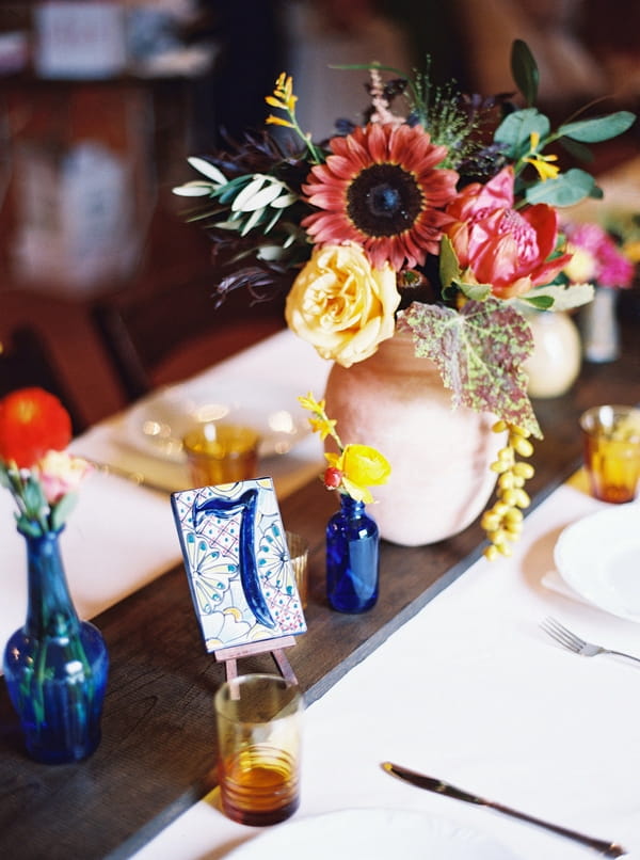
For a two-finger grasp, how wide is the amber drinking glass at (259, 748)? Measure in cm. A rough figure will do. Write numbers in words. Six centimetres.
checking depth order, the amber drinking glass at (259, 748) or the cobalt blue bud vase at (352, 558) nearer the camera? The amber drinking glass.
How far into the scene is the blush ceramic vase at (415, 443), counting from the camera? Measure in cm. A rough figure will do. Write numbers in words. One hundred forty-three centimetres.
Is the cobalt blue bud vase at (352, 558) small enough across to fit a 9 centimetres opening? True or false? True.
